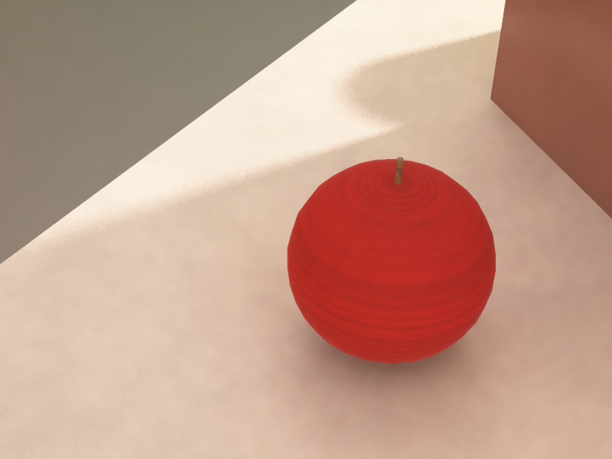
The z-distance from the camera to pixel (405, 34) is 608 mm.
The z-distance from the camera to pixel (178, 255) is 438 mm.
The z-distance from the camera to pixel (551, 41) is 481 mm.
